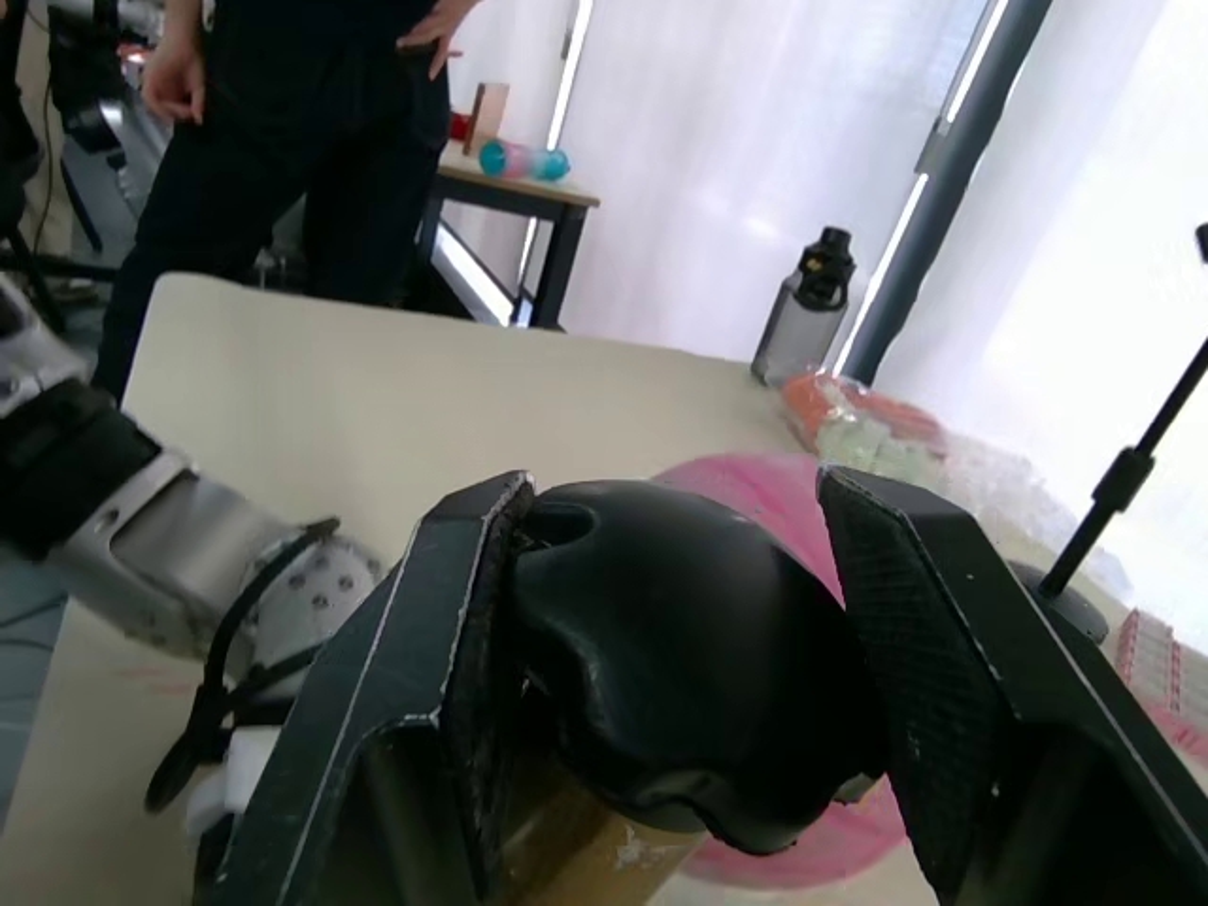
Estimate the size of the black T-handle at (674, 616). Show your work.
Physical size ≈ 4.1 cm
Edge pixels: (618, 481), (773, 852)
Apparent size = sqrt((773 - 618)^2 + (852 - 481)^2) = 402 px
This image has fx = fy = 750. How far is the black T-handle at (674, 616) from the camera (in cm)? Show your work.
Distance from the camera = focal length * physical size / apparent size = 750 * 4.1 / 402 = 7.6 cm
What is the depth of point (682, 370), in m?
0.908
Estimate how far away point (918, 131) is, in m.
1.050
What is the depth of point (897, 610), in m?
0.074
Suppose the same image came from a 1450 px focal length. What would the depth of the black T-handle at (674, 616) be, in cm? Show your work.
Distance from the camera = focal length * physical size / apparent size = 1450 * 4.1 / 402 = 14.8 cm
